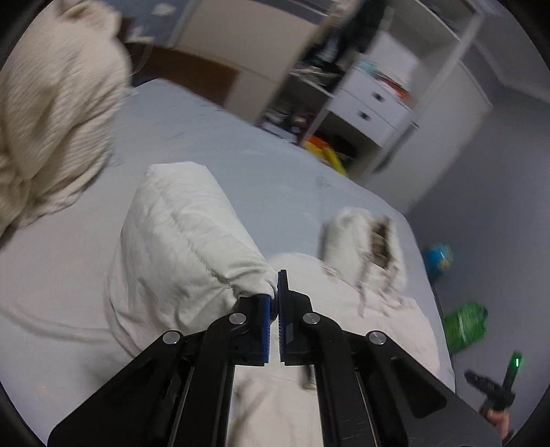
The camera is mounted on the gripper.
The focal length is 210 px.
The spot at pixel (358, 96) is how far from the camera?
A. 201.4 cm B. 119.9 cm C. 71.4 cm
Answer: B. 119.9 cm
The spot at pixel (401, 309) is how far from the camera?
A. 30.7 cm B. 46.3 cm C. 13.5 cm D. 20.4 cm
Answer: B. 46.3 cm
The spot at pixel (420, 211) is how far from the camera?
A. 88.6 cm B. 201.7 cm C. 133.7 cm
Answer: B. 201.7 cm
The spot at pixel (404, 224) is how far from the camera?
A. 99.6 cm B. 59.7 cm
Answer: A. 99.6 cm
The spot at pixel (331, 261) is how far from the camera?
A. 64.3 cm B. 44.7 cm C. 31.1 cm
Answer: B. 44.7 cm
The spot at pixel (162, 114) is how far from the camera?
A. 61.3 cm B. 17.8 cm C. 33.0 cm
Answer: A. 61.3 cm
